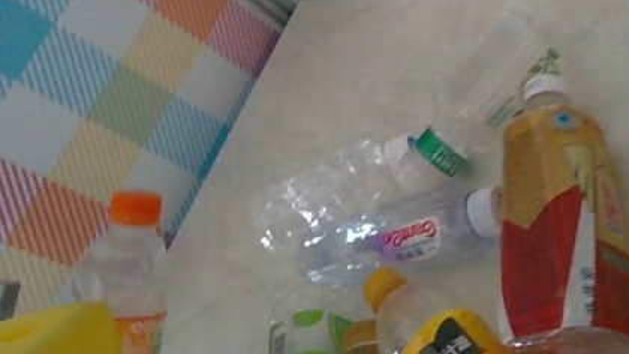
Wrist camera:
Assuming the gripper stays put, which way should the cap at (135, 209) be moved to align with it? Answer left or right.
Right.
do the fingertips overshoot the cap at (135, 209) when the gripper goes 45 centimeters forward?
Yes.
